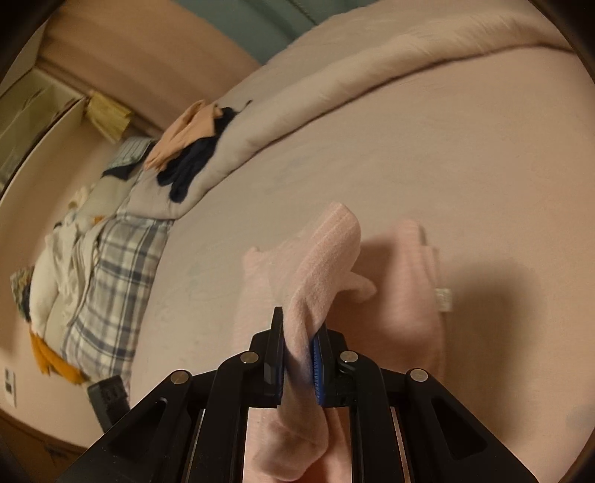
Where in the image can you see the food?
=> not visible
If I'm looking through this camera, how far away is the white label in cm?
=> 13.2 cm
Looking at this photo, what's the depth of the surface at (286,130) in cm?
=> 39.3 cm
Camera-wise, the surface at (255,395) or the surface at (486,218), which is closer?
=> the surface at (255,395)
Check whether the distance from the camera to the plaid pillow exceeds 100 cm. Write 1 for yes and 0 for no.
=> 0
